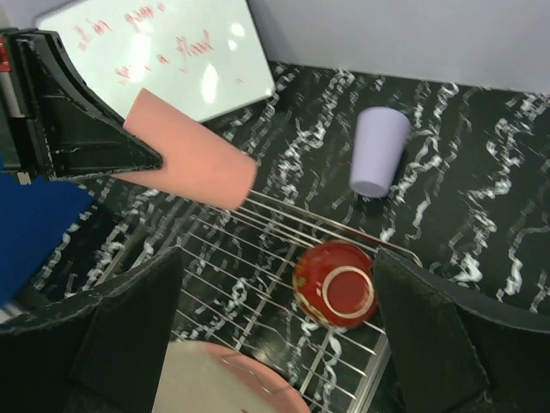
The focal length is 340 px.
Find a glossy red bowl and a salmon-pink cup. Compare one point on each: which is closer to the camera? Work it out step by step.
Glossy red bowl: pixel (333, 286), depth ≈ 39.3 cm
Salmon-pink cup: pixel (204, 169), depth ≈ 31.5 cm
Depths: 31.5 < 39.3
Answer: salmon-pink cup
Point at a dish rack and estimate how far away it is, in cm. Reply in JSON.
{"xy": [237, 305], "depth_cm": 54.3}
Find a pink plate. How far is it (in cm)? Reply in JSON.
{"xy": [204, 378], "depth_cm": 39.0}
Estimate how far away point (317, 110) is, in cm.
70.0
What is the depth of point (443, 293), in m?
0.090
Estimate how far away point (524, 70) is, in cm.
56.1
